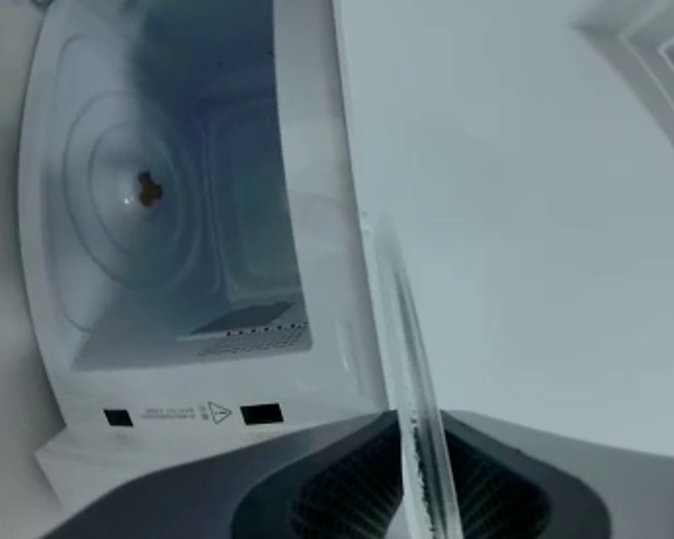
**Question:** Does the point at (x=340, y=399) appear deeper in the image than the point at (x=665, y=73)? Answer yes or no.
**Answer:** no

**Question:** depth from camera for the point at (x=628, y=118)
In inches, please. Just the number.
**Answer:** 16.8

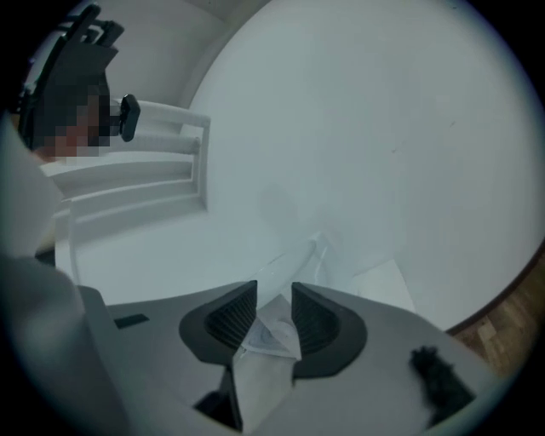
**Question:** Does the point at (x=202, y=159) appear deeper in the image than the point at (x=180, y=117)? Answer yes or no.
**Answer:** yes

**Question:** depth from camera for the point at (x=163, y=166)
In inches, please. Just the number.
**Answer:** 31.4

